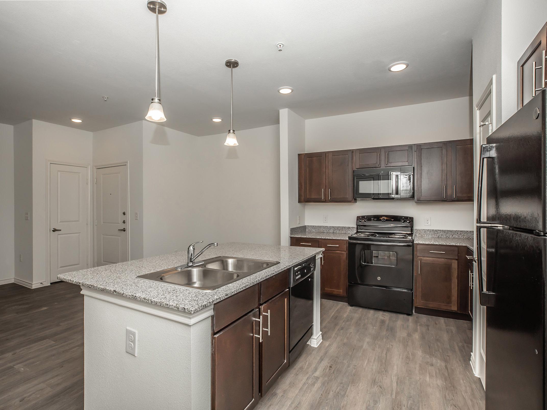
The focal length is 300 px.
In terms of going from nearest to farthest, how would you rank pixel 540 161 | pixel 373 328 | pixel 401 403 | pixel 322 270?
pixel 540 161 → pixel 401 403 → pixel 373 328 → pixel 322 270

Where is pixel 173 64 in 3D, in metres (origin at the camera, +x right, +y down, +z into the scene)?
(-0.94, -1.31, 2.76)

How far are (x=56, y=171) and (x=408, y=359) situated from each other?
18.2ft

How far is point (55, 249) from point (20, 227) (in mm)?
649

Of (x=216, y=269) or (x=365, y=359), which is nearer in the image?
(x=216, y=269)

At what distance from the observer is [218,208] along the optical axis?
568cm

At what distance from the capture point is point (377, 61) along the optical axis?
2810mm

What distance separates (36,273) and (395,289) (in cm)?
524

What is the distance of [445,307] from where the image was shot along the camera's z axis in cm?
343

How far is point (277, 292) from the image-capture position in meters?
2.03

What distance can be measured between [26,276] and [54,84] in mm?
3252

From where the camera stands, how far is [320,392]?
82.2 inches

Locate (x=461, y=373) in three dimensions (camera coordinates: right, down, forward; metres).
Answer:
(1.44, 1.29, 2.35)

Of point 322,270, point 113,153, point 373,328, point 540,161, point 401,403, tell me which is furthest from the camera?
point 113,153

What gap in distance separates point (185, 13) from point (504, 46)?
1935mm

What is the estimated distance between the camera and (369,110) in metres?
4.32

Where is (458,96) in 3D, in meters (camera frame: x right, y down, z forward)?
(2.29, -1.34, 3.81)

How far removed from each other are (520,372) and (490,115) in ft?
5.27

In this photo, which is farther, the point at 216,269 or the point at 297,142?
the point at 297,142

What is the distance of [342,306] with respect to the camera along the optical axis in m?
3.88

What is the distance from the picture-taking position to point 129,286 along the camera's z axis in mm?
1550

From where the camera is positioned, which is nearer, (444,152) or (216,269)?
(216,269)

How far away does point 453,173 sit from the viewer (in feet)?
11.8
